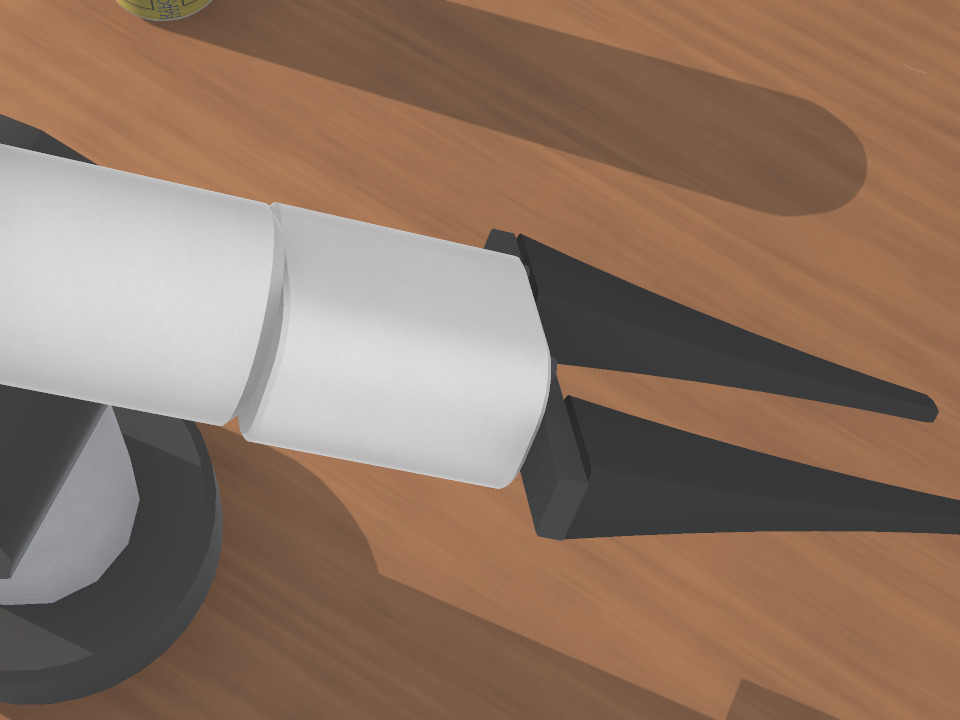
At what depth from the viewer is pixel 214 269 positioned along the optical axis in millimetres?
406

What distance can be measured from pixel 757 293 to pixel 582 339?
455mm

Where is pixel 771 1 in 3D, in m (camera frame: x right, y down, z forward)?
(0.129, -0.159, 0.972)

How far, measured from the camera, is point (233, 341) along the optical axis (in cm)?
40.7

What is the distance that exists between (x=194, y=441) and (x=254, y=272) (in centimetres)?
44.1

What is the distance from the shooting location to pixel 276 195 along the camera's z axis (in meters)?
0.928

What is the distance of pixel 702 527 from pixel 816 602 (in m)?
0.439

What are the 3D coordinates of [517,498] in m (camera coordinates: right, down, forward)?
(0.015, 0.055, 0.871)

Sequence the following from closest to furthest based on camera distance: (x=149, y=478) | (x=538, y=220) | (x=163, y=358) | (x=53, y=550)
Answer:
(x=163, y=358) < (x=53, y=550) < (x=149, y=478) < (x=538, y=220)

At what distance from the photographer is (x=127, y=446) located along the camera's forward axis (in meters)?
0.841

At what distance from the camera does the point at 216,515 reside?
83.8 centimetres

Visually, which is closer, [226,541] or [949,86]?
[226,541]

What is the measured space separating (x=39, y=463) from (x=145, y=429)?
174mm

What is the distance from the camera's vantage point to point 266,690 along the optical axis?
0.837 meters

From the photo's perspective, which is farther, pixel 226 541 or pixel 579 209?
pixel 579 209

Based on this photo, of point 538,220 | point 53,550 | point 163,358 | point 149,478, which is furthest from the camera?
point 538,220

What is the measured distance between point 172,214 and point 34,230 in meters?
0.027

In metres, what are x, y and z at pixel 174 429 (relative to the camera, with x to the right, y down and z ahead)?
(-0.118, 0.027, 0.844)

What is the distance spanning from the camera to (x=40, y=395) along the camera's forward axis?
26.14 inches

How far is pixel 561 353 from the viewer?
1.533 feet

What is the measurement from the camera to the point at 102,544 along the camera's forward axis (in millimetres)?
801

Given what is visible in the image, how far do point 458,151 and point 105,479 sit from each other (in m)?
0.246
